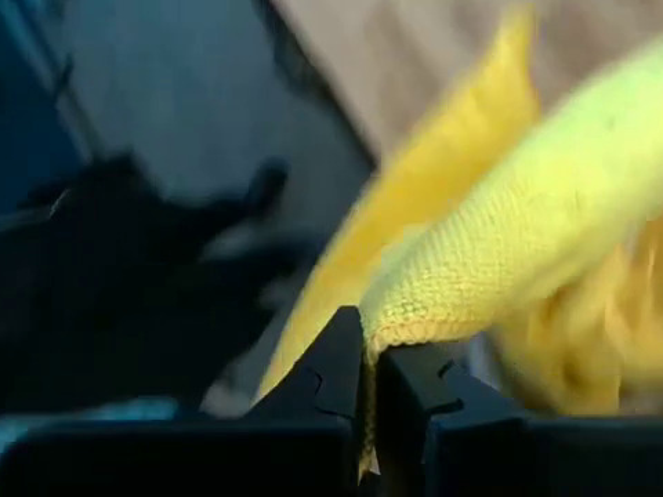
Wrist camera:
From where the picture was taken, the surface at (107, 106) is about 2.03m away.
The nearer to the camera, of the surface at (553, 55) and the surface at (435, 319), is the surface at (435, 319).
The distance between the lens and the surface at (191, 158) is 1.77m.
